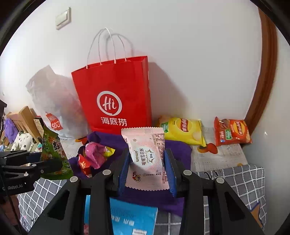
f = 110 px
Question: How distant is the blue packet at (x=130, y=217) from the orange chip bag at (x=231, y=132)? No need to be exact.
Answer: About 430 millimeters.

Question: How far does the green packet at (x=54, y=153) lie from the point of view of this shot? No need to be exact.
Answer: About 113 millimeters.

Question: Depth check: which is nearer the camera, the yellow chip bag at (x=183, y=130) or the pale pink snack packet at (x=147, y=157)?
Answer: The pale pink snack packet.

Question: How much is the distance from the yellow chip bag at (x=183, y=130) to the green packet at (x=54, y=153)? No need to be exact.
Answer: About 363 millimeters.

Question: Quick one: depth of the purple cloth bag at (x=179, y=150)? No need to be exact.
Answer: About 321 millimeters.

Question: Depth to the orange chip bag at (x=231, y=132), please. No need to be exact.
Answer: About 343 millimeters.

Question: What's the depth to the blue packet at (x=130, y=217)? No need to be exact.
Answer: About 153 millimeters.

